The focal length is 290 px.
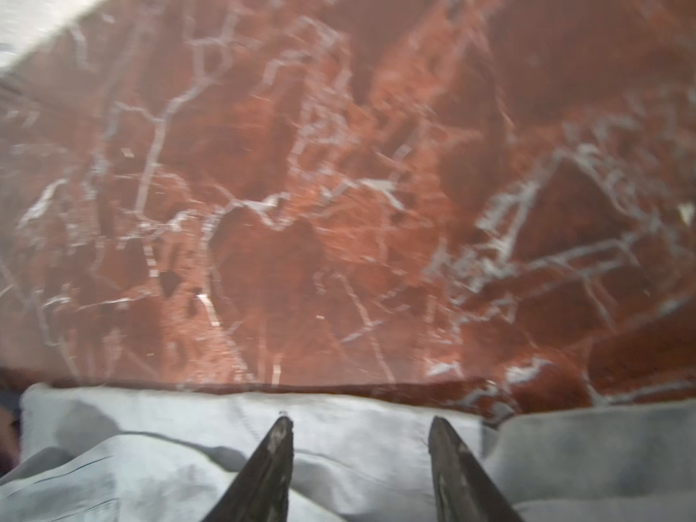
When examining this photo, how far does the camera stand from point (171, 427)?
22.0 cm

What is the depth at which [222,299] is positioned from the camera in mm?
212

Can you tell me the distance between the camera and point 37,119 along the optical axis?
365 millimetres

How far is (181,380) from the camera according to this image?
0.747ft

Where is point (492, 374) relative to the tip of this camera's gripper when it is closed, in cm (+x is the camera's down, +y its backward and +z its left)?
(-0.2, -3.9, -6.4)

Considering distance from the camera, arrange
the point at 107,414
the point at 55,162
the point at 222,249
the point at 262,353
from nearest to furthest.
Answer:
the point at 262,353, the point at 222,249, the point at 107,414, the point at 55,162

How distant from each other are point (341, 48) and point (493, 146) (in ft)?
0.355

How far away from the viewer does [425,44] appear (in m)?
0.155

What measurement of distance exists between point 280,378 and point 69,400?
0.794 ft

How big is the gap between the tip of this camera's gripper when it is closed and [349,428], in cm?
6.6

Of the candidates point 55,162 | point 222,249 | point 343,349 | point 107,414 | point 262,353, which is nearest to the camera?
point 343,349

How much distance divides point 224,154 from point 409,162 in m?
0.140

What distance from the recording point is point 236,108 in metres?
0.215

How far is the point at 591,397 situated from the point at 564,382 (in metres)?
0.010

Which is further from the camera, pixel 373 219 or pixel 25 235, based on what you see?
pixel 25 235

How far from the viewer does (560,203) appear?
124mm

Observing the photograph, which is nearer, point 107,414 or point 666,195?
point 666,195

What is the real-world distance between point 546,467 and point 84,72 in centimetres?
48.8

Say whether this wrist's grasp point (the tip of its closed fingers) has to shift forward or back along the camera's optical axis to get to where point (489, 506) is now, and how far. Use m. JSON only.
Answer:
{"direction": "back", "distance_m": 0.035}

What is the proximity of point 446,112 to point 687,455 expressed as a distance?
0.522 ft

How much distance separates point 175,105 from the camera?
0.247 m

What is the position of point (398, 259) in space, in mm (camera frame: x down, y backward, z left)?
(-1, -156, -27)

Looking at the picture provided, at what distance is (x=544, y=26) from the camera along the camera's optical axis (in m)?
0.130

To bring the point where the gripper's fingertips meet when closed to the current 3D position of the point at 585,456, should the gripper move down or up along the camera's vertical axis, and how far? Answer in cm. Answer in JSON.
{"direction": "down", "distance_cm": 1.9}

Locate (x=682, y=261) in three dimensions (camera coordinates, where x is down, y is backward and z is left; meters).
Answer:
(0.000, -0.106, -0.126)

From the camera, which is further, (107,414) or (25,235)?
(25,235)

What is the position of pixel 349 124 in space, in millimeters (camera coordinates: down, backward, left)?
(-75, -173, -1)
